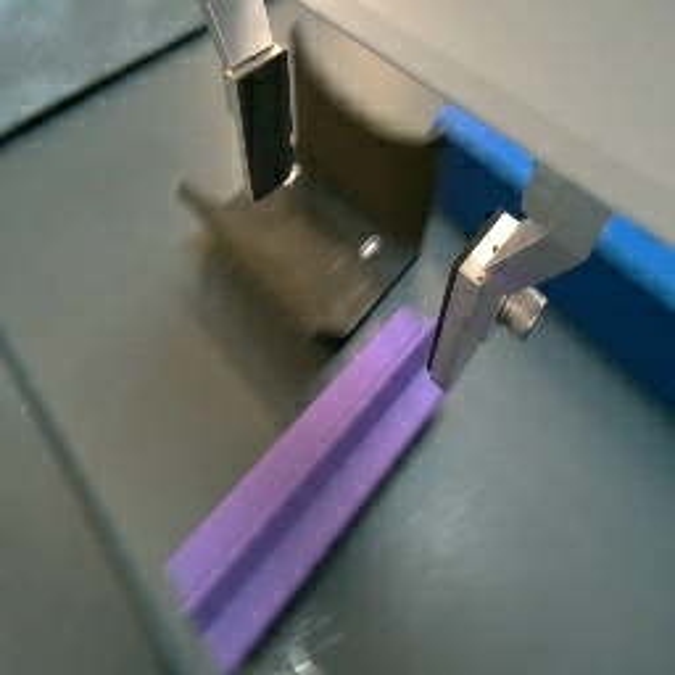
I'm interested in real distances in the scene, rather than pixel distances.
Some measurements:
I'd like to know the distance between the spot at pixel <185, 164> and the spot at pixel <549, 349>. A rough figure will do.

approximately 275 millimetres

I'd like to know the distance between the spot at pixel <320, 272> and the spot at pixel <507, 483>. A rough figure will do.

approximately 142 millimetres

I'd like to know the distance between the spot at pixel <56, 217> and the spot at pixel <85, 502>. A rough figure will do.

approximately 168 millimetres

From the camera, how far is the spot at pixel <56, 217>? A rough figure will do.

approximately 290 millimetres

At what distance from the camera does the spot at pixel <549, 349> appear? A rough figure will do.

approximately 250 millimetres

Of the spot at pixel <320, 272> and the spot at pixel <85, 502>, which is a longer way from the camera?

the spot at pixel <320, 272>

depth check: the spot at pixel <185, 164> beyond the spot at pixel <562, 109>? True or false?

true

